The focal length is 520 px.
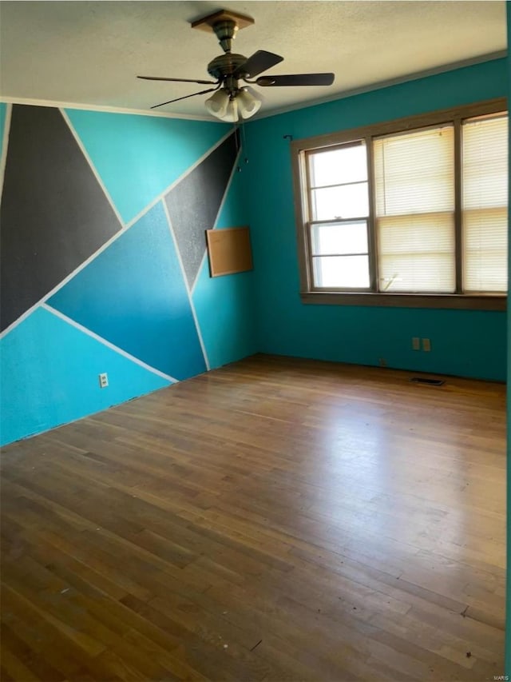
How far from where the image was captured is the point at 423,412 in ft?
12.8

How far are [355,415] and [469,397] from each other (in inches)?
37.4

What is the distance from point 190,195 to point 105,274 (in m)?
1.29

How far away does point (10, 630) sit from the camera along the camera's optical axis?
6.76 feet

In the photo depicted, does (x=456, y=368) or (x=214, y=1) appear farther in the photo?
(x=456, y=368)

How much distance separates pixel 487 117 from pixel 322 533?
3.47 meters

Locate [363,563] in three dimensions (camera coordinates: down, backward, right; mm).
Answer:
(967, -2273, 471)

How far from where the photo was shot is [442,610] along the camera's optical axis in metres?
1.96

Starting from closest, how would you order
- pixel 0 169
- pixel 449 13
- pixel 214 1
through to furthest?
pixel 214 1 < pixel 449 13 < pixel 0 169

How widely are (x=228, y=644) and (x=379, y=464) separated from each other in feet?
5.08

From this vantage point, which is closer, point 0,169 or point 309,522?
point 309,522

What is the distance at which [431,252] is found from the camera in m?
4.64

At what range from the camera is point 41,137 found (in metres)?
4.06

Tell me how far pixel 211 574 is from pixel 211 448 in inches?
52.3

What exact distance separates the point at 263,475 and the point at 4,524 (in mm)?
1462

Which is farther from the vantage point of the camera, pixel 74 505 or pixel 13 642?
pixel 74 505

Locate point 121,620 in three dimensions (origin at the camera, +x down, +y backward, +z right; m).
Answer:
(1.10, -2.05, -0.53)

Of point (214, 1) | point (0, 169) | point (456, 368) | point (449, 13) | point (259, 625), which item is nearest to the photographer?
point (259, 625)

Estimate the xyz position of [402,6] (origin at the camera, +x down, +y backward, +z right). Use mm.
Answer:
(-1842, -2879, 813)

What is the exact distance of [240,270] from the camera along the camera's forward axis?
584cm

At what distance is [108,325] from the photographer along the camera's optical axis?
462cm

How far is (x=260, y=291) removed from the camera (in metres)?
6.02

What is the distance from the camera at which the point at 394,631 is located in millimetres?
1881
